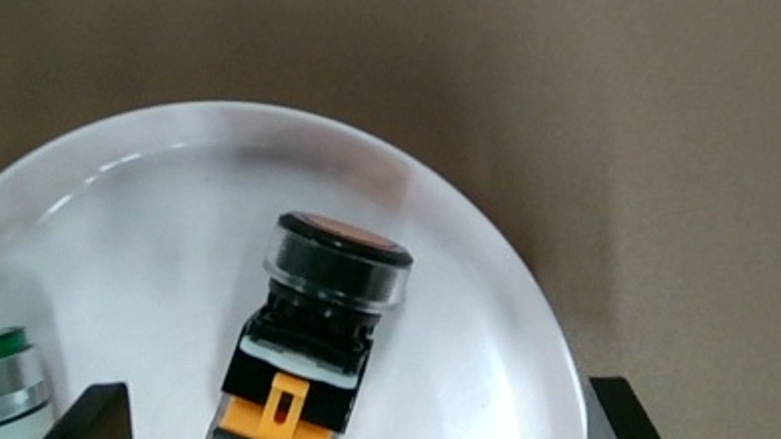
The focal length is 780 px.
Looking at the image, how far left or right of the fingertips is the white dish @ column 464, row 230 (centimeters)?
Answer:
right by 2.5 centimeters
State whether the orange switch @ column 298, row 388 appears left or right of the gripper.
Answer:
left
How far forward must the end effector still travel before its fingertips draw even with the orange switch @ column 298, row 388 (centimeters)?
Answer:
0.7 centimeters
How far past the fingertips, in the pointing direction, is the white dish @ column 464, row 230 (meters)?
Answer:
0.034 meters
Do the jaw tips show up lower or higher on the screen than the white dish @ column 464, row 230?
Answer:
lower
